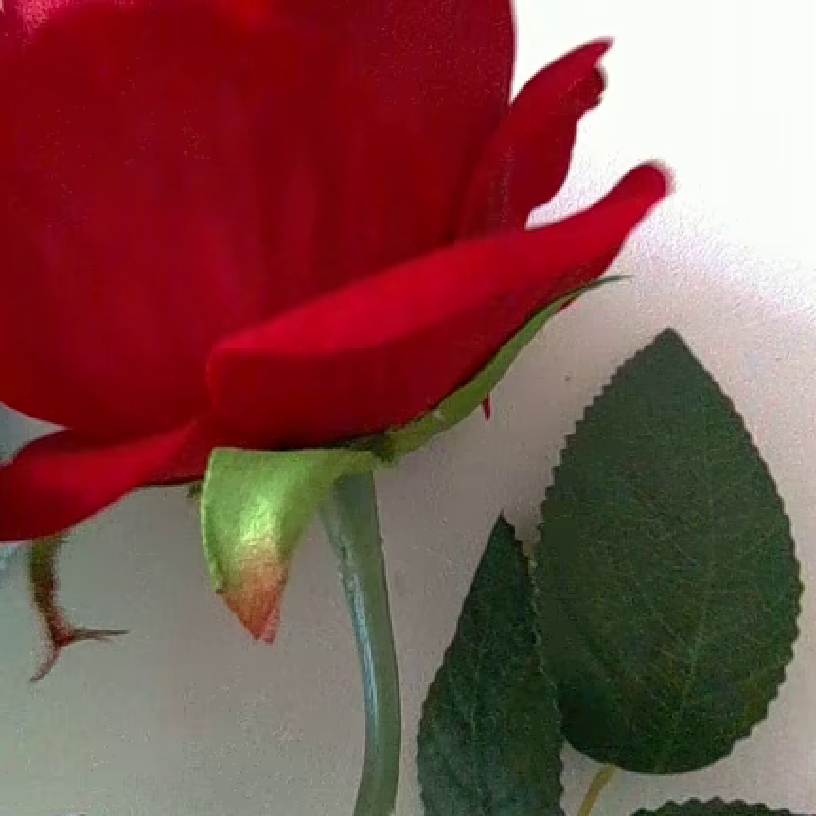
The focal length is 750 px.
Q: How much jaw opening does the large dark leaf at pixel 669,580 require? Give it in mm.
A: 45
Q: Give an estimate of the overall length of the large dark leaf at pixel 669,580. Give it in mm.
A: 71
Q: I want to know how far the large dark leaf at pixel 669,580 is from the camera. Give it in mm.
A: 127
